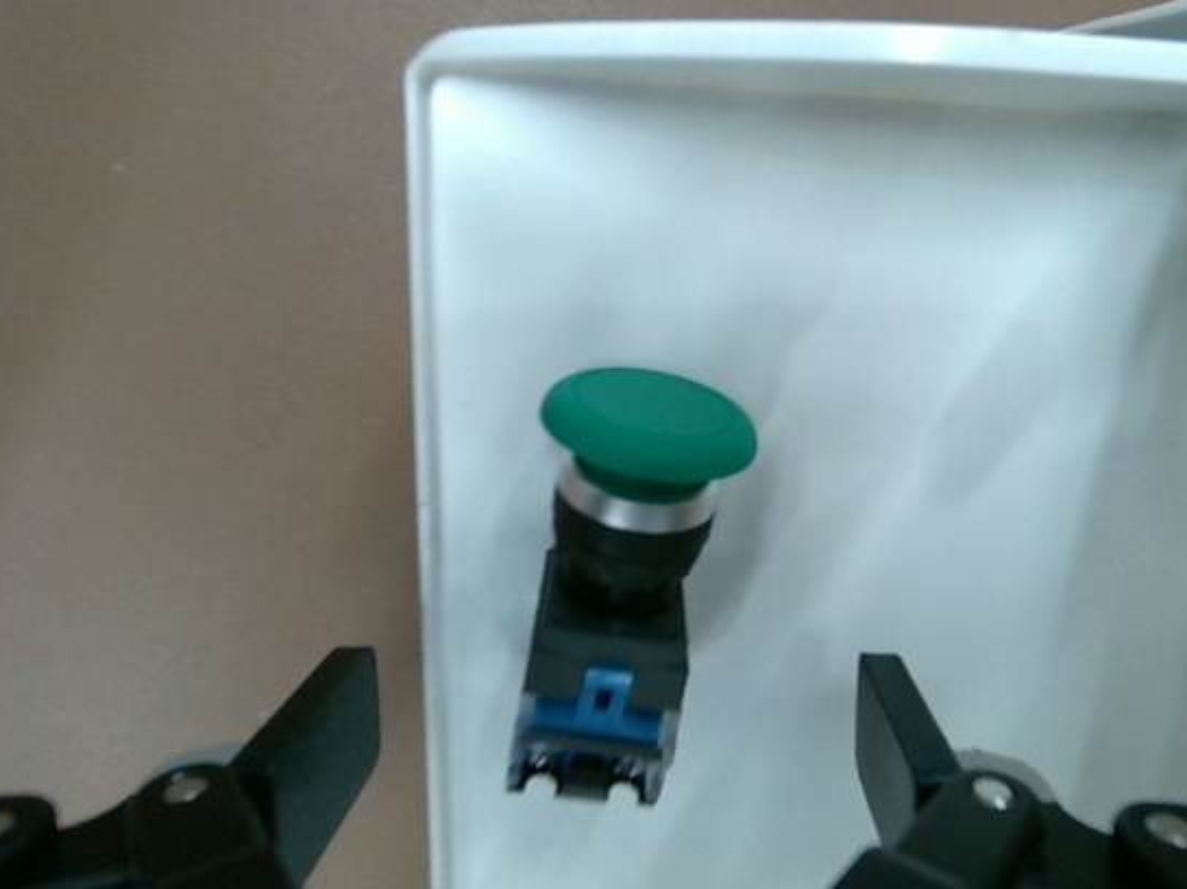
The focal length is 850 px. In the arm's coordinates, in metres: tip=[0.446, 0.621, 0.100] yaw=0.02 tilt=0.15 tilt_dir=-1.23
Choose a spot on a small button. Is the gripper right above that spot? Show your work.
Small button: pixel (628, 587)
Going straight down, the gripper lands at: (625, 676)
Gap right in the image ≈ 0.001 m
Gap up in the image ≈ 0.025 m
Image right, in the arm's axes = (cos(yaw), sin(yaw)) = (cos(0.02), sin(0.02)) = (1.000, 0.020)
Image up, in the arm's axes = (-sin(yaw), cos(yaw)) = (-0.020, 1.000)
Move = gap right × image right + gap up × image up = 0.001 × (1.000, 0.020) + 0.025 × (-0.020, 1.000) = (0.001, 0.025) m
Target = tip + move = (0.446, 0.621) + (0.001, 0.025) = (0.447, 0.646) m
Distance to move = √(0.001² + 0.025²) = 0.025 m
Lined up (within 0.02 m)? 0.025 ≥ 0.02, so no
